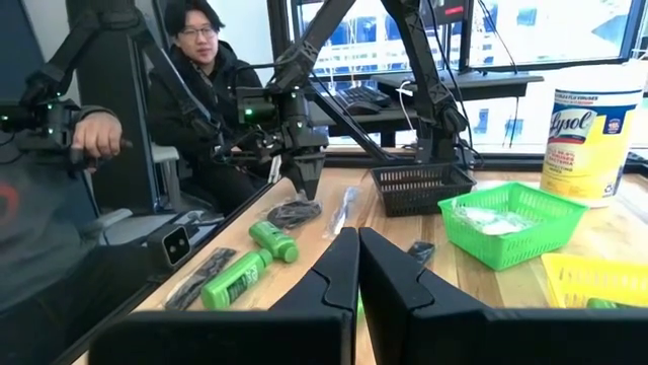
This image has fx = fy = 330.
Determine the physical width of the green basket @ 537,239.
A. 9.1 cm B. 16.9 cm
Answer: B
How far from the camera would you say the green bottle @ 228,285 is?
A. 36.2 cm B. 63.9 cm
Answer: A
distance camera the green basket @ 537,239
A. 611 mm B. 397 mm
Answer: B
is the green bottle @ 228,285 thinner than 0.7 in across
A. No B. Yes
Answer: A
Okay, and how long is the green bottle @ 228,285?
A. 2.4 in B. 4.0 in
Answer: B
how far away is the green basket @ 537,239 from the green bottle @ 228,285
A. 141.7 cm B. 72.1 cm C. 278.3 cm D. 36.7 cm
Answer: D
